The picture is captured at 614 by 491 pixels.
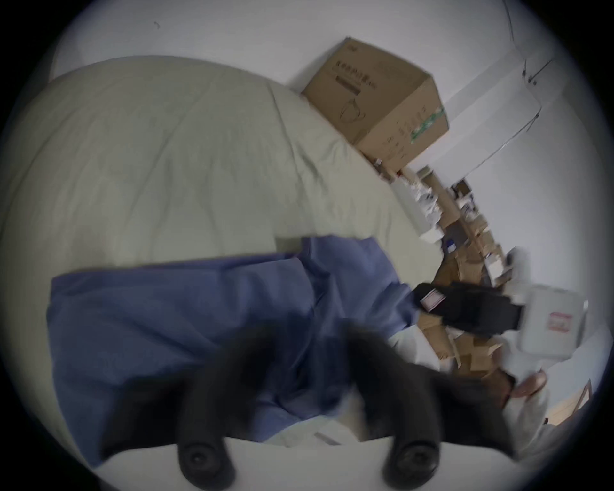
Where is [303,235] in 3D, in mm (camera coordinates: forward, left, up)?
(229, 5, 13)

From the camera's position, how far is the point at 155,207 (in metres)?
0.130

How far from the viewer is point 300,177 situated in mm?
297

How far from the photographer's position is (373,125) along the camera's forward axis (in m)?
0.600

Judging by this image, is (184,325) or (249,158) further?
(249,158)

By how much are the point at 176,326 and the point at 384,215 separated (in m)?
0.499

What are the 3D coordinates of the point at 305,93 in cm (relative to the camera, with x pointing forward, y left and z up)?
(83.2, 1.2, 91.2)

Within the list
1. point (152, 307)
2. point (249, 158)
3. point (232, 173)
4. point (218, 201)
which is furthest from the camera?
point (249, 158)

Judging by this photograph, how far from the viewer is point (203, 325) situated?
11.3 centimetres

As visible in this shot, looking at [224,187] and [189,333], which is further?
[224,187]

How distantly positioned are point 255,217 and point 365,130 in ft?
2.270

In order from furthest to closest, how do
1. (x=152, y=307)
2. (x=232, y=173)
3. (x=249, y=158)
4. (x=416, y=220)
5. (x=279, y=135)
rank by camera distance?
(x=416, y=220) → (x=279, y=135) → (x=249, y=158) → (x=232, y=173) → (x=152, y=307)

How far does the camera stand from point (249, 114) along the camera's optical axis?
32.2cm

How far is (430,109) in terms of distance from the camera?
0.528 meters

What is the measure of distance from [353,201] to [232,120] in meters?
0.298

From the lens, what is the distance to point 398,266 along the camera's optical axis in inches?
14.39

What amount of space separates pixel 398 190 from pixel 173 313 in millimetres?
811

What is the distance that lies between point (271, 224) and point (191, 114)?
25.3cm

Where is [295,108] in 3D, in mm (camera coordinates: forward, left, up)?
(545, 42, 510)

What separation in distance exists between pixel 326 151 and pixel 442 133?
860 millimetres

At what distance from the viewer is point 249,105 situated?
0.347 meters

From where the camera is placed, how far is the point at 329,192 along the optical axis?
0.331 metres
